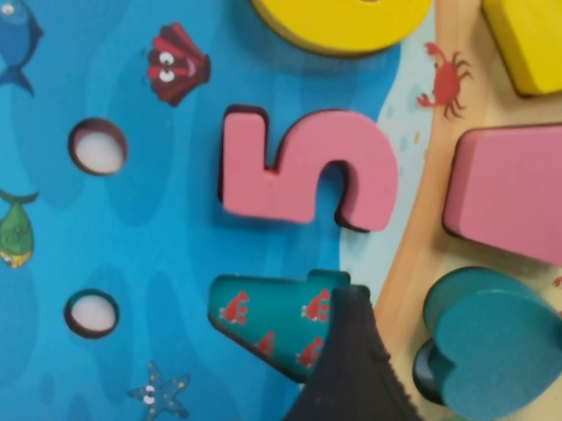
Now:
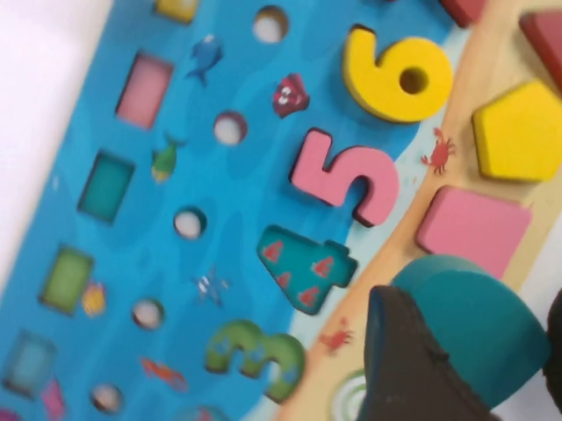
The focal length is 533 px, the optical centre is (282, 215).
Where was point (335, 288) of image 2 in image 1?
hidden
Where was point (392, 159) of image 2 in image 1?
[372, 117]
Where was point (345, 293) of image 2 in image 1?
hidden
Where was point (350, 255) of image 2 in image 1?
[353, 281]
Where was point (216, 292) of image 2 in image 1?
[172, 400]
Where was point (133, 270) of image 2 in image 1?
[35, 406]
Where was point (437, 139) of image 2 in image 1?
[435, 60]
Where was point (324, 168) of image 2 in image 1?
[268, 168]
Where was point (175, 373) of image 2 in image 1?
out of view
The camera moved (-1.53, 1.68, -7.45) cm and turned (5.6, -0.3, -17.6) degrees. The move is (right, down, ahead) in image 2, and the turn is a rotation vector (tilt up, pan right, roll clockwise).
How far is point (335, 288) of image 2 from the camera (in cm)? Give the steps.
Match in image 1: hidden, so can't triangulate
Depth by eye ≈ 20.0 cm
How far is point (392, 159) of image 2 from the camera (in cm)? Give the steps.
Match in image 1: (372, 117)
Lens distortion: small
With the camera's turn undone = (372, 117) rotated by (-5.6, 0.3, 17.6) degrees = (391, 201)
Disparity in y = 201 - 159 = 42 px
Pixels from centre = 201 - 215 = -14 px
Depth = (focal length * move down - pixels from centre * move ahead) / disparity = (533 * 1.68 - (-14) * (-7.45)) / 42 = (895.44 - 104.3) / 42 = 791.14 / 42 = 18.8 cm
